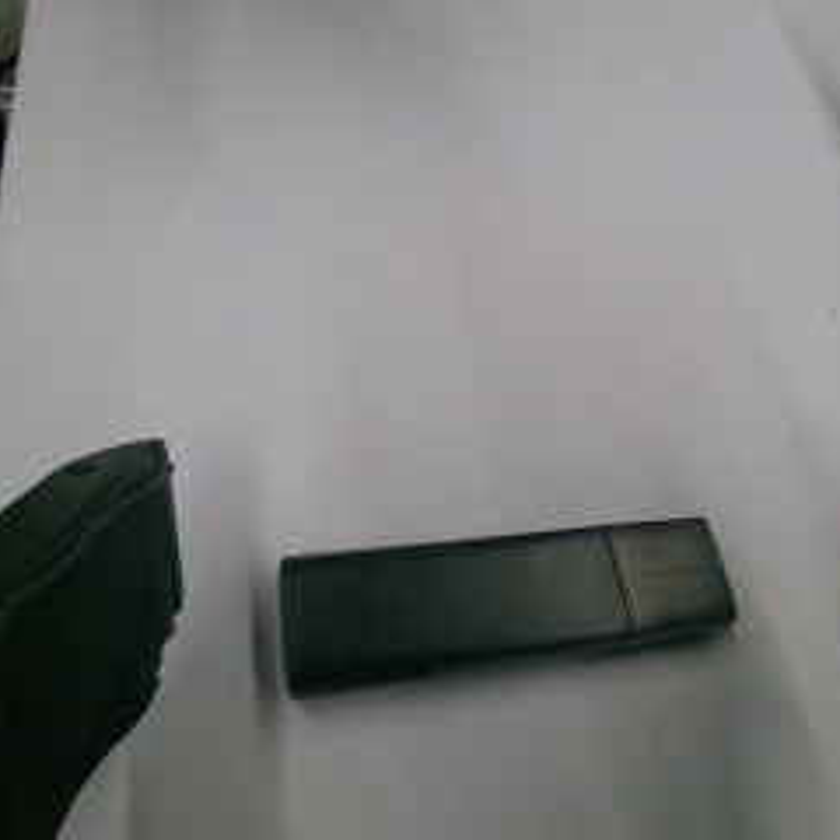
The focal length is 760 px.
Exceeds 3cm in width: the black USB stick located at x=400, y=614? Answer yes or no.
No.
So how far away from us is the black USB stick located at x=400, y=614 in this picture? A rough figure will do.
10cm.
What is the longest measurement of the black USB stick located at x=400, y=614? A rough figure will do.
6cm.
